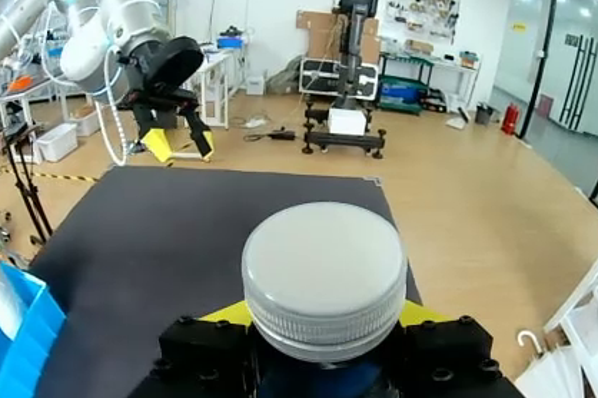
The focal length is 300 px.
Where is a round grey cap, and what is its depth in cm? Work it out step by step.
Location: (324, 269)
Endpoints: (243, 282), (404, 282)
Size in the image = 404 - 243 = 161 px
Real size: about 4.0 cm
Distance from the camera = focal length * real size / size in the image = 300 * 4.0 / 161 = 7.5 cm
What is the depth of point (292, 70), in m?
3.810
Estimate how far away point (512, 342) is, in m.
1.155
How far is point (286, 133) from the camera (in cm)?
272.4
